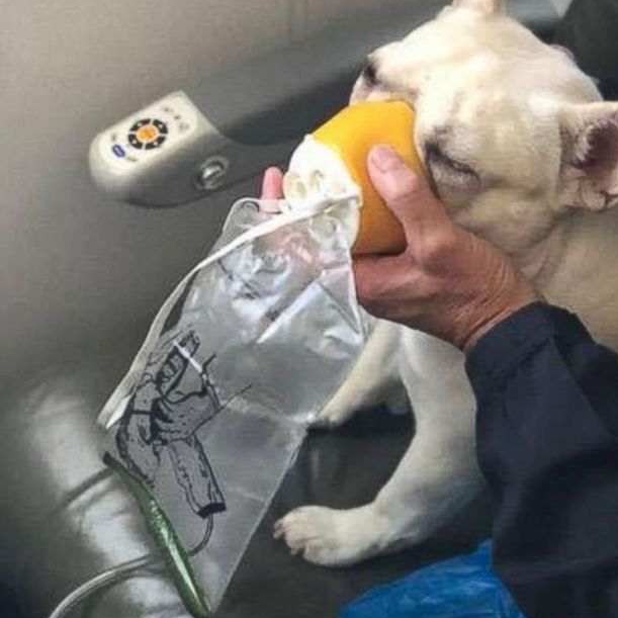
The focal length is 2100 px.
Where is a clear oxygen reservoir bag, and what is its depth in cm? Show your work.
Position in the image: (236, 383)
Edges: (181, 596), (309, 204)
Apparent size = √((309 − 181)² + (596 − 204)²) = 412 px
True size ≈ 23.0 cm
Distance = focal length × true size ÷ apparent size = 2100 × 23.0 ÷ 412 = 117.2 cm
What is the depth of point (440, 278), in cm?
112.5
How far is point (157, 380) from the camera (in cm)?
117.4
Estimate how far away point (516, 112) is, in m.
1.143
